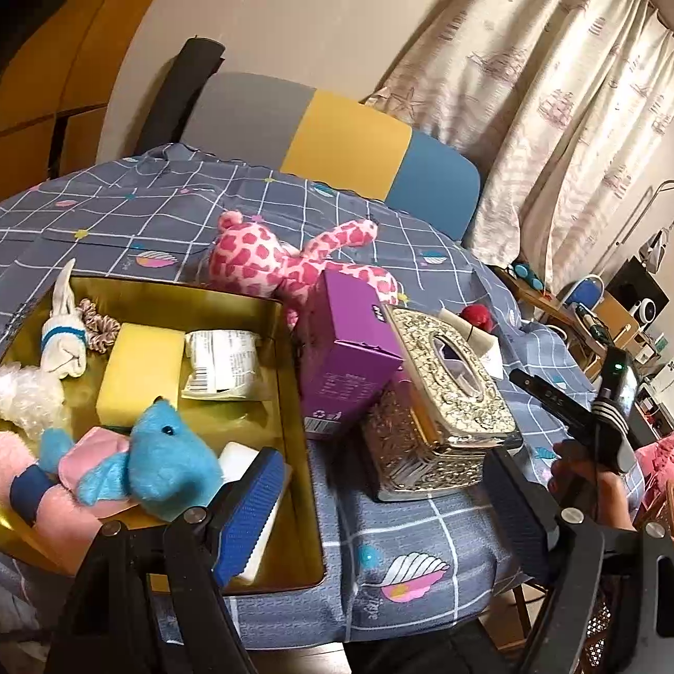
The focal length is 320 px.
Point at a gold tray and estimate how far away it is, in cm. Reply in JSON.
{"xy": [293, 415], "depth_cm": 24.6}
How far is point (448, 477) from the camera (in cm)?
25.3
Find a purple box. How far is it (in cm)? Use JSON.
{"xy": [347, 353], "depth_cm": 22.0}
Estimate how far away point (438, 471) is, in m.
0.236
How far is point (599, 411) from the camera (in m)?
0.255
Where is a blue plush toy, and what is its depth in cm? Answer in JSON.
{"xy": [163, 467], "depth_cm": 13.0}
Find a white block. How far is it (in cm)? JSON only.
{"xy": [236, 457], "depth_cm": 21.5}
